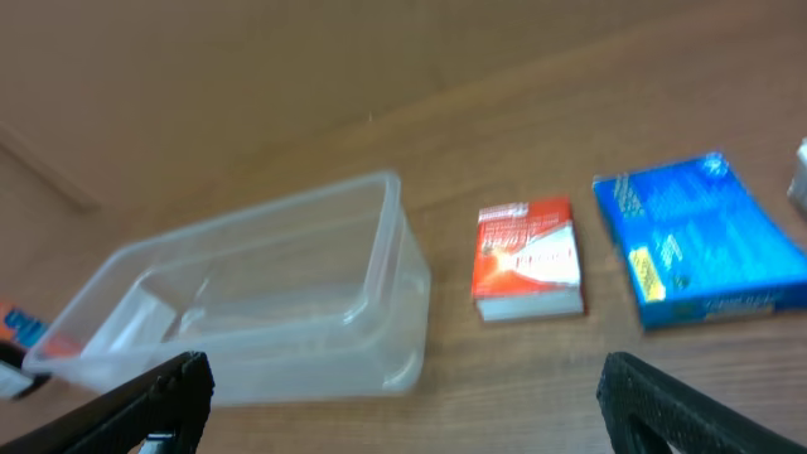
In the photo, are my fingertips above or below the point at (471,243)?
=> In the photo, the fingertips are below the point at (471,243).
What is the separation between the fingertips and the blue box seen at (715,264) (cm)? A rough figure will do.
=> 21 centimetres from the fingertips.
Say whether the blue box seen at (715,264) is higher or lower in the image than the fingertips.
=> In the image, the blue box seen at (715,264) appears higher than the fingertips.
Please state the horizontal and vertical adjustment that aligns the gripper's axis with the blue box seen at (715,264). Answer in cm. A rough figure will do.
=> To center the blue box seen at (715,264) on the tool axis, the gripper moves 17 centimetres right and 4 centimetres down.
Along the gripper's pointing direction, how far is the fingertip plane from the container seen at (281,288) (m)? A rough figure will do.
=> 0.27 metres forward.
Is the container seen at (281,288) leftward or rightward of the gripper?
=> Pretty sure it's left.
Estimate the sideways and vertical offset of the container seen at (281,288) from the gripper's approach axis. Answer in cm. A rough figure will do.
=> Move the gripper 12 centimetres left and 15 centimetres down.
